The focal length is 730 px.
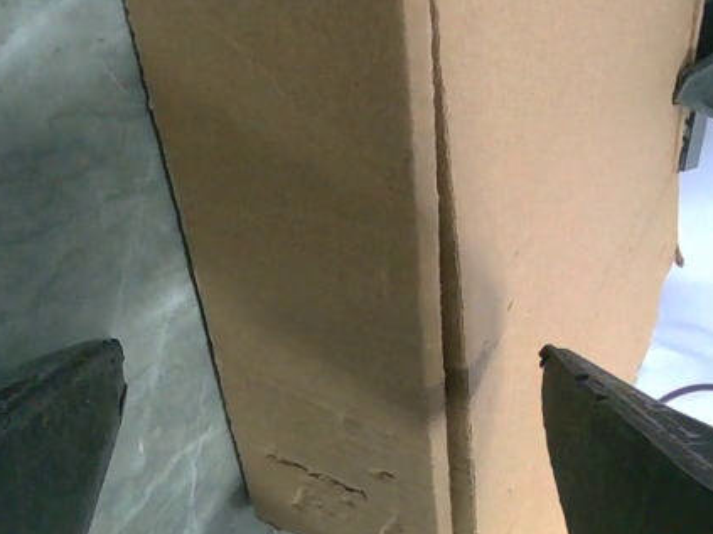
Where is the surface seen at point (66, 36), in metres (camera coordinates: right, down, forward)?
(-0.051, -0.041, 0.129)

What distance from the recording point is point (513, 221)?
155 mm

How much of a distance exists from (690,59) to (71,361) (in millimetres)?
309

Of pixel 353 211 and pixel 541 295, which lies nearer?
pixel 353 211

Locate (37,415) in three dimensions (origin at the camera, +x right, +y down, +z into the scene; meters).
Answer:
(-0.049, 0.023, 0.111)

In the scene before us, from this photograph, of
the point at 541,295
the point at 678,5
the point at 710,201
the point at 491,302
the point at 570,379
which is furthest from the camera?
the point at 710,201

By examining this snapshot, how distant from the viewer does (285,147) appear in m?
0.130

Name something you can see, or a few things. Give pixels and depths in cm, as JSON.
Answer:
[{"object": "paper box", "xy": [319, 117], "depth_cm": 12.2}]

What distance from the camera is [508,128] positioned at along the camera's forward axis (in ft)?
0.470

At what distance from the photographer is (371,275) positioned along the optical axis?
0.135 m

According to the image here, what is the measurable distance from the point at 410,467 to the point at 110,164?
88 millimetres

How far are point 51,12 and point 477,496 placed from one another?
0.424ft

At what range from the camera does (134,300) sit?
0.155 meters

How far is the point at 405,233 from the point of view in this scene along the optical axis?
125 mm

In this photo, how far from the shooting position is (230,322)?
169mm

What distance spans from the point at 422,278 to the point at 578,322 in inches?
4.30

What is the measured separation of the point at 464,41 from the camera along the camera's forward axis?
0.119 meters

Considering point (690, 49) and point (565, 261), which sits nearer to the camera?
point (565, 261)
